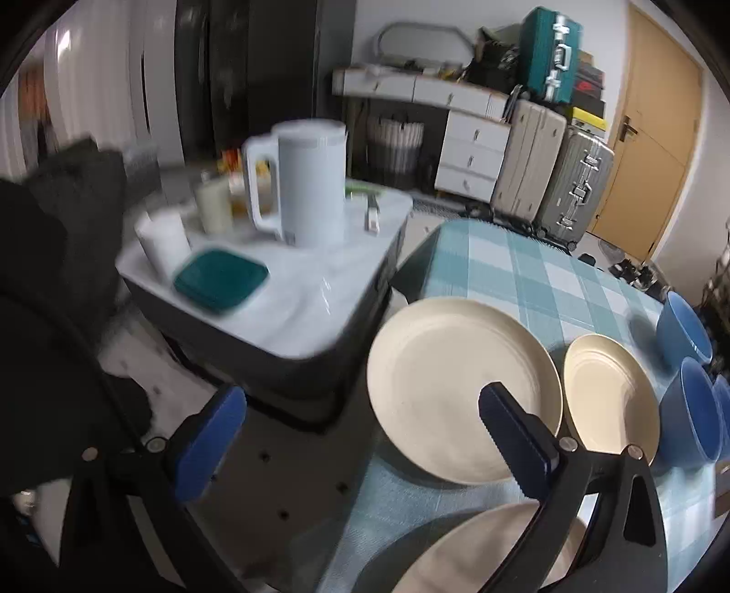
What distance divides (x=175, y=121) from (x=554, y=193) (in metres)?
2.81

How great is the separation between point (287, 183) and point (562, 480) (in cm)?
50.1

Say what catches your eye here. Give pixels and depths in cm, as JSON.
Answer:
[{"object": "largest plate", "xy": [456, 388], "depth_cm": 24.4}]

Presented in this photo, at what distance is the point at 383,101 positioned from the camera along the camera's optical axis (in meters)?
1.51

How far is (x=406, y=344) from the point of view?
264 mm

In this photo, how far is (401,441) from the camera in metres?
0.19

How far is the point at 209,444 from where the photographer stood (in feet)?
0.23

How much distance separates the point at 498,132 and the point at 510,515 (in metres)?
1.60

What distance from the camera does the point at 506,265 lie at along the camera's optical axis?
1.298ft

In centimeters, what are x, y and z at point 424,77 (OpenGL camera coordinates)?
(32.0, 116.9, -108.3)

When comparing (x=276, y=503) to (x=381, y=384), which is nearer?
(x=381, y=384)

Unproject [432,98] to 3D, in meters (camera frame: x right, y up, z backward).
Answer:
(0.365, 1.073, -1.159)

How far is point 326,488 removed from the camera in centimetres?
52.2

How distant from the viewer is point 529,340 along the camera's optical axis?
0.26 metres

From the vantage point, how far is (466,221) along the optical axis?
0.48 meters

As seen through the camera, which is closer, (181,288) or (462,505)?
(462,505)

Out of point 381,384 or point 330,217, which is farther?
point 330,217

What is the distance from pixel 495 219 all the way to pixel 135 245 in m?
1.71
